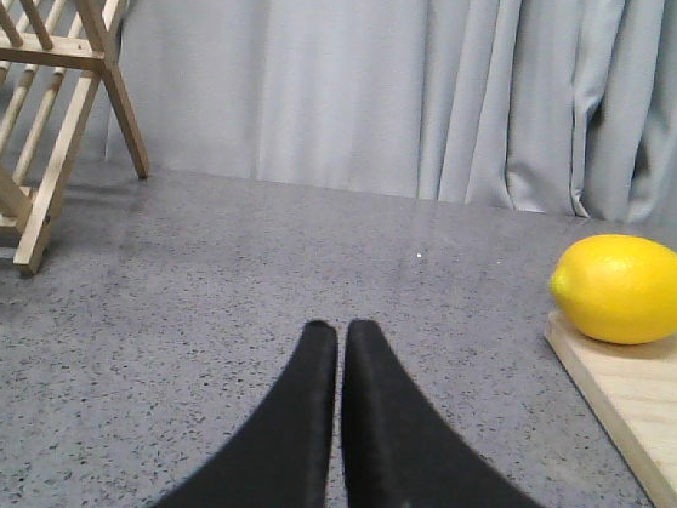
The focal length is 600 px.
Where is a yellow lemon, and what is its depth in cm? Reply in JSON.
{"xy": [624, 287], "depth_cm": 33.1}
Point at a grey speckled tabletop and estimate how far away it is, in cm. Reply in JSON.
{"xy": [259, 278], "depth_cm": 44.3}
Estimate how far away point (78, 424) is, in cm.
26.9
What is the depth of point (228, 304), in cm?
39.5
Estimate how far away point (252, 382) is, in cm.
31.4
